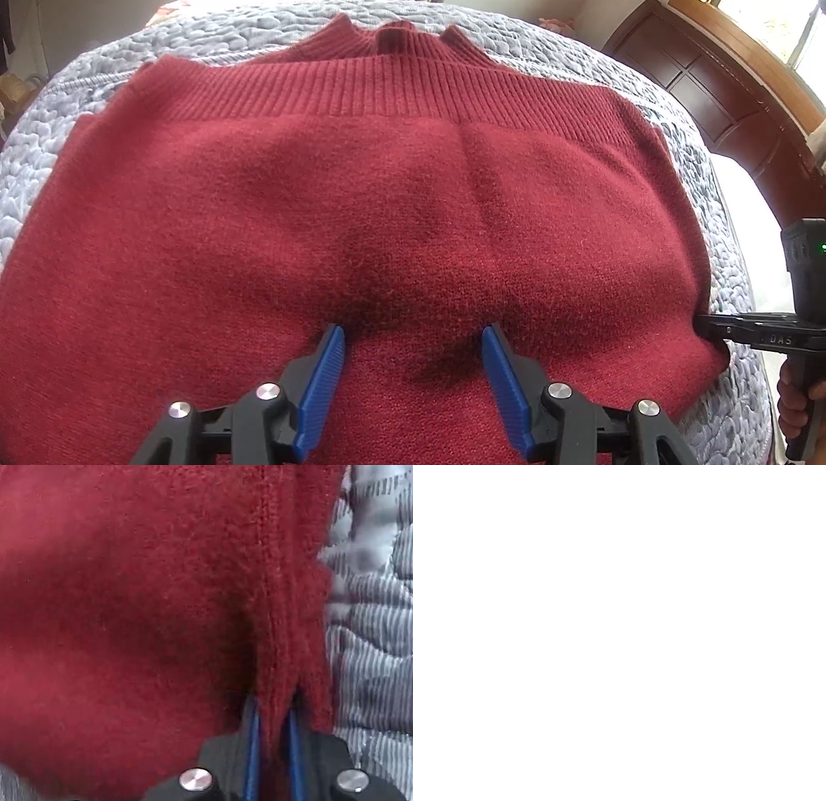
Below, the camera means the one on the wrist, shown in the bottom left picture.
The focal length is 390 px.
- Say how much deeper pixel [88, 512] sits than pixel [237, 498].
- 4.1 cm
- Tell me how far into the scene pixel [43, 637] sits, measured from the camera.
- 16.7 cm
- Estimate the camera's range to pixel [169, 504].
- 12.8 cm
